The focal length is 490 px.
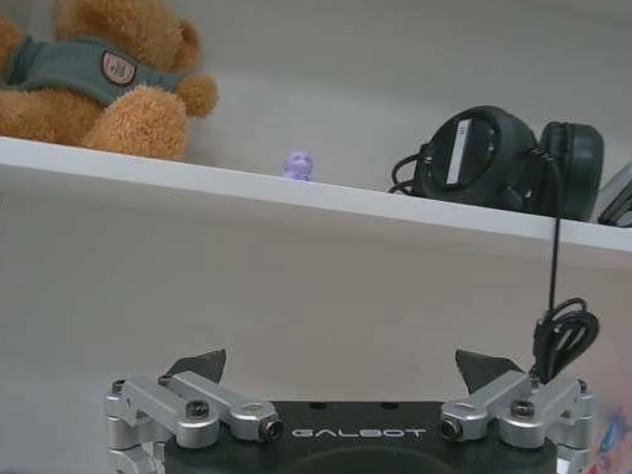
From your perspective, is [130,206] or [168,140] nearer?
[168,140]

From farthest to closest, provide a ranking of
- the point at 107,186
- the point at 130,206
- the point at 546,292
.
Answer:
the point at 546,292 > the point at 130,206 > the point at 107,186

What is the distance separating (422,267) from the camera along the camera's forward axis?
1.967 ft

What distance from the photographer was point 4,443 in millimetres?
519

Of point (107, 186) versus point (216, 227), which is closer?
point (107, 186)

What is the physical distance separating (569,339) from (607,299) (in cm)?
37.2

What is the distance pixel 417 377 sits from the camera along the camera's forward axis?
593mm

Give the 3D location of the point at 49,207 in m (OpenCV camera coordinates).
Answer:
(-0.296, -0.032, 0.538)

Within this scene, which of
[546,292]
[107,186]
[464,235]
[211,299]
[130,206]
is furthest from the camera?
[546,292]

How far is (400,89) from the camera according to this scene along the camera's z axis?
1.989 feet

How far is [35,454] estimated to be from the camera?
0.524m

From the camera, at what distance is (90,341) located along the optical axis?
53.9 cm

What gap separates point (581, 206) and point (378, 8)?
360mm

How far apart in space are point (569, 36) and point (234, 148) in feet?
1.538

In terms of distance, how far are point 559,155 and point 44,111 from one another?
43.2cm

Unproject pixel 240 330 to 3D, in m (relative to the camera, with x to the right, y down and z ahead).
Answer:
(-0.088, 0.110, 0.564)

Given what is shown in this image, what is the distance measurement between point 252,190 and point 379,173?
29.1 centimetres

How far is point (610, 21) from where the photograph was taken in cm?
65.7

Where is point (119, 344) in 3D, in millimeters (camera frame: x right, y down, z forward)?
(-221, 121, 544)

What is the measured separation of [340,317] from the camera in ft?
1.910

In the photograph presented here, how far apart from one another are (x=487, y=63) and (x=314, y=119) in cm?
23.9

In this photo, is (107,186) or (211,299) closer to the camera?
(107,186)

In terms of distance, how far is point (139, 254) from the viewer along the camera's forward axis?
0.551 m
